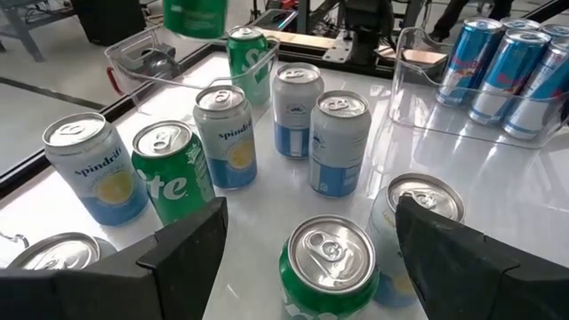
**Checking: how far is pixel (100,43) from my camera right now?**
3.07 m

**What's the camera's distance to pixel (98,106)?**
2.22 m

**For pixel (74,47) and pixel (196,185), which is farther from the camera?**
pixel (74,47)

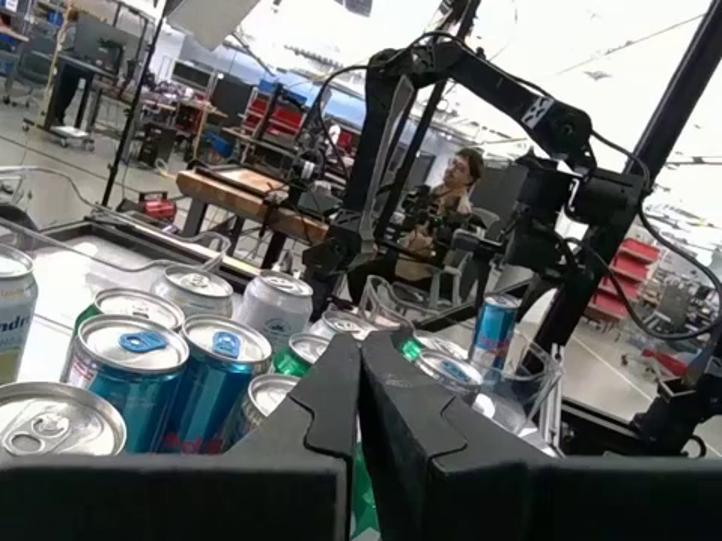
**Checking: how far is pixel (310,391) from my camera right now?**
0.08 m

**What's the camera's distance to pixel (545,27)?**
4.05 m

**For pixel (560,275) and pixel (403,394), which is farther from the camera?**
pixel (560,275)

